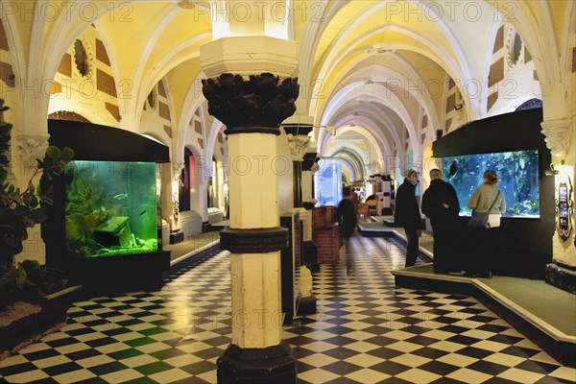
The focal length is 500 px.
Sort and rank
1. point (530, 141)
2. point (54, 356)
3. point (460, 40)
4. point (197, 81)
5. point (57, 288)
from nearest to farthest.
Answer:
point (54, 356), point (57, 288), point (530, 141), point (460, 40), point (197, 81)

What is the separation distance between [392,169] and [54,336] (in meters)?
22.8

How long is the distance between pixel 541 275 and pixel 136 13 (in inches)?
337

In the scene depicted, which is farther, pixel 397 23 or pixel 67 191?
pixel 397 23

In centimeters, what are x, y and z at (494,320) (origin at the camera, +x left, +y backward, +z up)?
(-239, -579, -148)

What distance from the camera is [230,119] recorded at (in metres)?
3.44

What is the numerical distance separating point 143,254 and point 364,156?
33088mm

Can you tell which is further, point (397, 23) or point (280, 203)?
point (397, 23)

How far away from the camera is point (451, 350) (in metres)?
4.73

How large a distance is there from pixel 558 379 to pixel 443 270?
3.65 m

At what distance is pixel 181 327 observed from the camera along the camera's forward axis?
18.8 feet

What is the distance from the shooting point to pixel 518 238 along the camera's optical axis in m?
7.62

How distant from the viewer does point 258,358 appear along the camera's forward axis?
11.2 ft

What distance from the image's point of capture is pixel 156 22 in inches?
402

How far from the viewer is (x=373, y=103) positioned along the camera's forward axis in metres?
23.8

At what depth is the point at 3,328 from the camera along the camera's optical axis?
4.76 m

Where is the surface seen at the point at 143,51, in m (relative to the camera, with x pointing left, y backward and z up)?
(3.08, -10.68, 3.00)

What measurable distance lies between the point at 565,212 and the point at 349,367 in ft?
13.9

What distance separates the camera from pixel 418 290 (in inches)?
298

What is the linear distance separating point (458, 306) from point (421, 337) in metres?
1.58

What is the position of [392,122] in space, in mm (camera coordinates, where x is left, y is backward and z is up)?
(-5049, -24297, 3373)

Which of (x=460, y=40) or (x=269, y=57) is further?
(x=460, y=40)

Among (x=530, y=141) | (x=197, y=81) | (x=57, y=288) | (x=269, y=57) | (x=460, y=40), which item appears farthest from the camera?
(x=197, y=81)
